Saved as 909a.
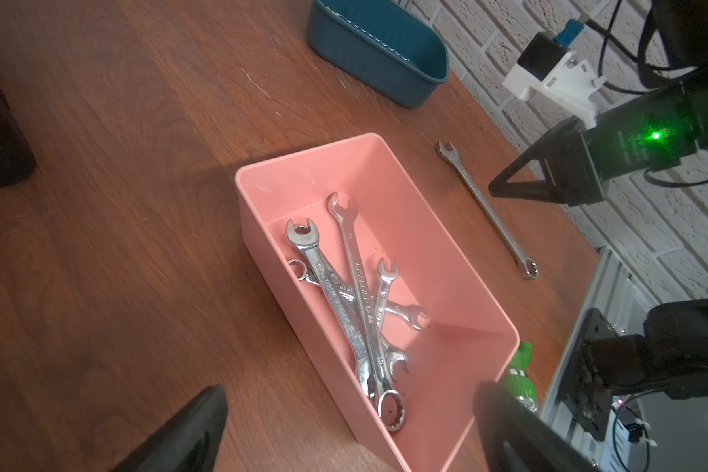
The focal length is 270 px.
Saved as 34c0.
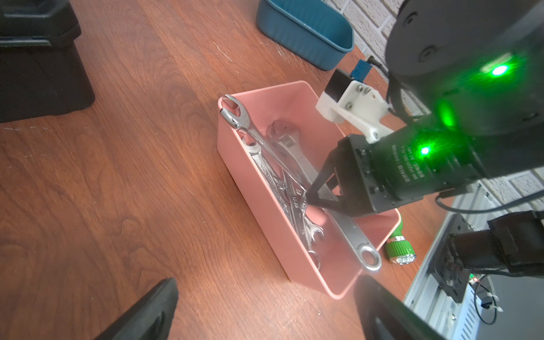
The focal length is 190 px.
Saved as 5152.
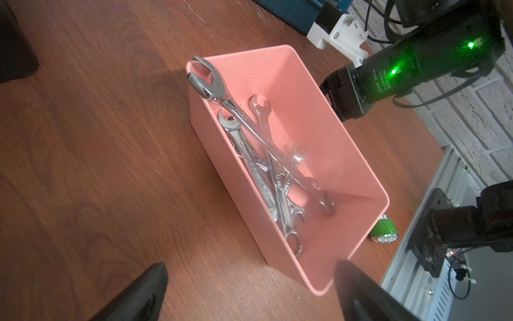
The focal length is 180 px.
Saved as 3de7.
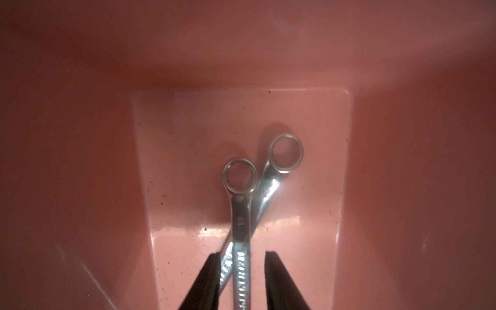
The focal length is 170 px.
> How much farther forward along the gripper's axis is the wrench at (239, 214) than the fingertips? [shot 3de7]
Estimated 0.023 meters.
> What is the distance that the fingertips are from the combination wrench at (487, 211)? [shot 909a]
About 0.418 meters from the combination wrench at (487, 211).
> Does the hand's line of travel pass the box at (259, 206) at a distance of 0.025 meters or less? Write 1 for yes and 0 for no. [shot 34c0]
0
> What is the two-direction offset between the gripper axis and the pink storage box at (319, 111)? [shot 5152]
It needs 0.089 meters right and 0.035 meters up.
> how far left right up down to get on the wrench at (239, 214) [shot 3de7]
Just 0.004 meters left and 0.005 meters up.
